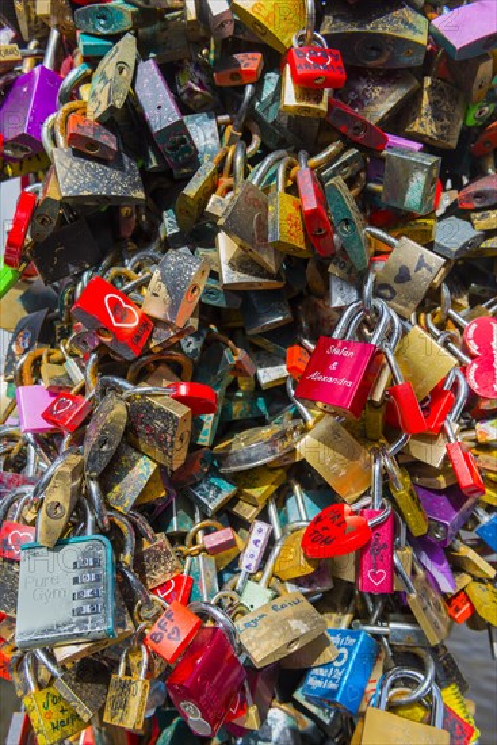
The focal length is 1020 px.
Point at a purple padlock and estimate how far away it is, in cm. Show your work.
Location: (444, 512)
Edges: (444, 489), (446, 545)
Span in pixels = √((446 - 444)² + (545 - 489)²) = 56 px
Physical span ≈ 3.1 cm
Distance = focal length × physical span / span in pixels = 1020 × 3.1 / 56 = 56.5 cm
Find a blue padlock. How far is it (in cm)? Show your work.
Location: (344, 671)
Edges: (327, 702), (364, 631)
Span in pixels = √((364 - 327)² + (702 - 631)²) = 80 px
Physical span ≈ 4.3 cm
Distance = focal length × physical span / span in pixels = 1020 × 4.3 / 80 = 54.8 cm
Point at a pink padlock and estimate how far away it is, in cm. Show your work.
Location: (378, 539)
Edges: (377, 593), (378, 451)
Span in pixels = √((378 - 377)² + (593 - 451)²) = 142 px
Physical span ≈ 7.5 cm
Distance = focal length × physical span / span in pixels = 1020 × 7.5 / 142 = 53.9 cm
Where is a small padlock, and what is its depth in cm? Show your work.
Location: (127, 695)
Edges: (121, 726), (141, 645)
Span in pixels = √((141 - 121)² + (726 - 645)²) = 83 px
Physical span ≈ 4.1 cm
Distance = focal length × physical span / span in pixels = 1020 × 4.1 / 83 = 50.4 cm
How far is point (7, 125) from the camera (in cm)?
58.3
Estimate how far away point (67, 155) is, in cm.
54.4
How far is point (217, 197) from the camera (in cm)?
55.7
